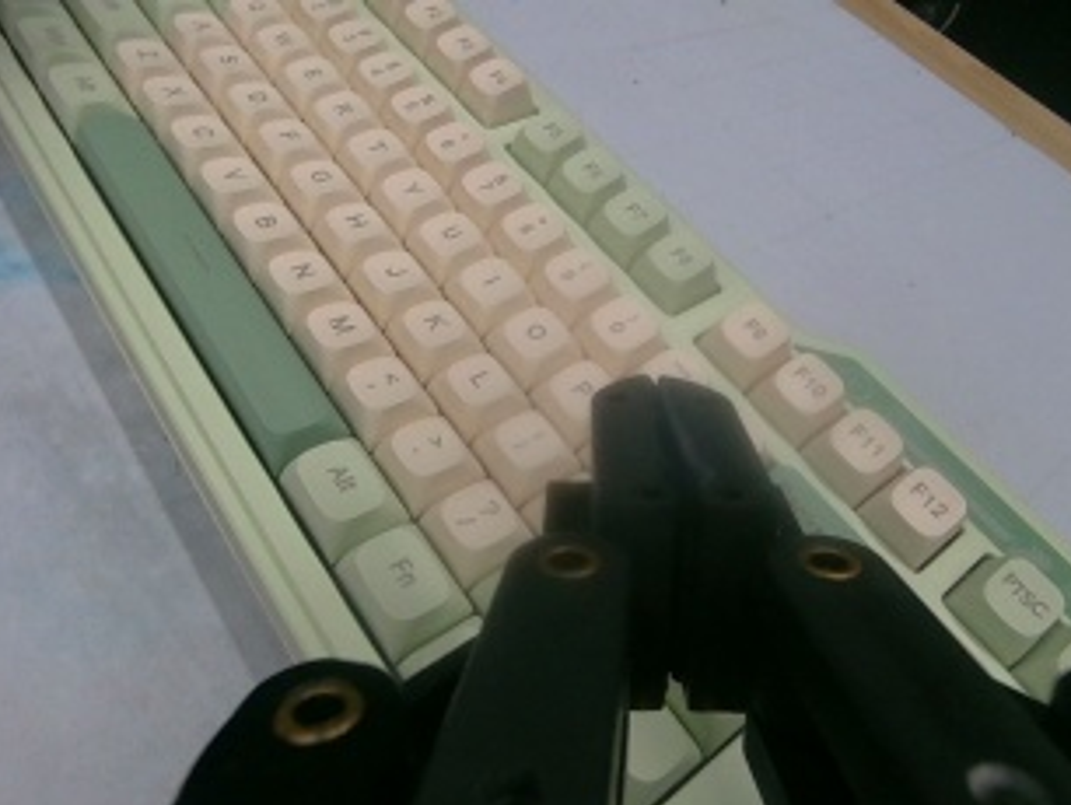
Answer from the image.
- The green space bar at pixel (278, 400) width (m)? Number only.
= 0.02
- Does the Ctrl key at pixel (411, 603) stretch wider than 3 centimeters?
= no
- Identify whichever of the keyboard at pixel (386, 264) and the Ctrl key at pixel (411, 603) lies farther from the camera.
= keyboard
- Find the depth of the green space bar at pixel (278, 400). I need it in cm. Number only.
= 16
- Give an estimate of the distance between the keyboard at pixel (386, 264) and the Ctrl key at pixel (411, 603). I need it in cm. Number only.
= 9
